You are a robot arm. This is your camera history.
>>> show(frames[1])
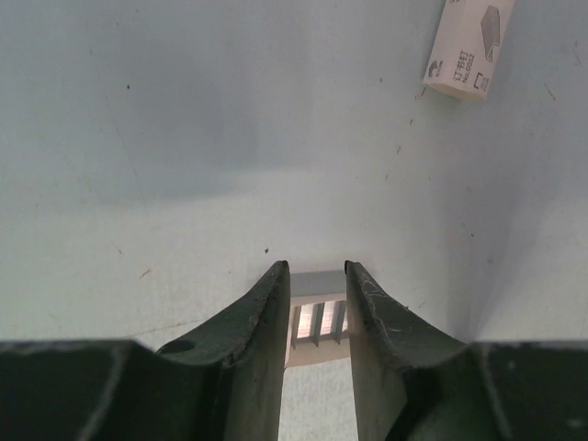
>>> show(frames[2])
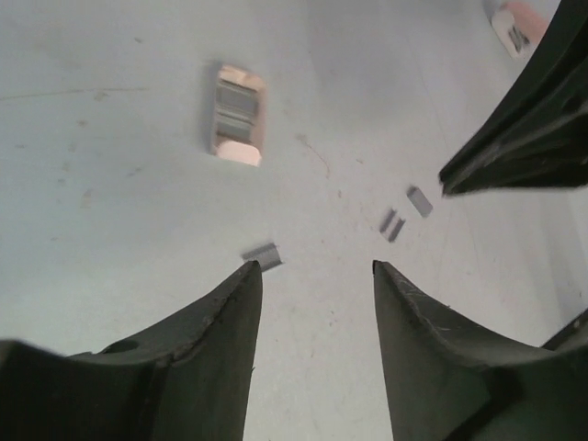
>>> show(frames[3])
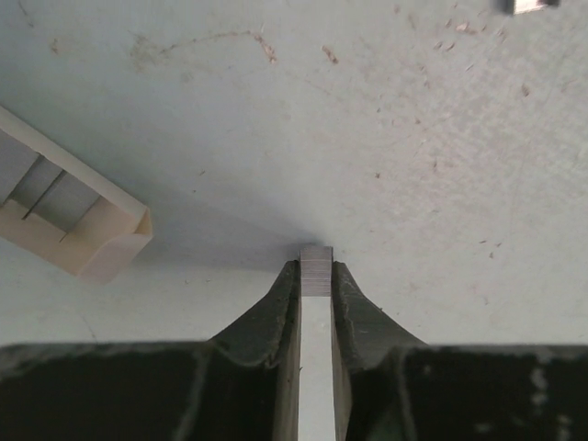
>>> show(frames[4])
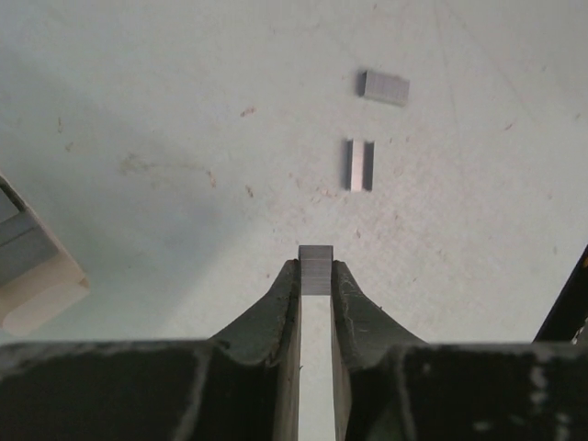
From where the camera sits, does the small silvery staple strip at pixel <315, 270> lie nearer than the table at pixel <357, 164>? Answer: yes
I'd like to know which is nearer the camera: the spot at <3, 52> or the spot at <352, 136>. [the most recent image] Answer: the spot at <3, 52>
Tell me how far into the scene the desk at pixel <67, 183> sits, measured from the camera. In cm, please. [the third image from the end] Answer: Maybe 22.3cm.
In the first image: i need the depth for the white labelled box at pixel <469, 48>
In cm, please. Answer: 17.6cm, roughly.
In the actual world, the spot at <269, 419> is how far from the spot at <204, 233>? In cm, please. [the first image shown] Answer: Roughly 10.0cm.
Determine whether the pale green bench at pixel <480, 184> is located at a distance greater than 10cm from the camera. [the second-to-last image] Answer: yes
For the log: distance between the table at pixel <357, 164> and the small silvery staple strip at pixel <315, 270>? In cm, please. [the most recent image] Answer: They're about 9.3cm apart.
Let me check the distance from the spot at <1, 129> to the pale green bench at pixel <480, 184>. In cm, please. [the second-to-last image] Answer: Approximately 14.9cm.
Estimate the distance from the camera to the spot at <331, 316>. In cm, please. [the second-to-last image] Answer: 9.1cm, roughly.
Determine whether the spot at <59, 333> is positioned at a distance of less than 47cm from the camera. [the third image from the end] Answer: yes
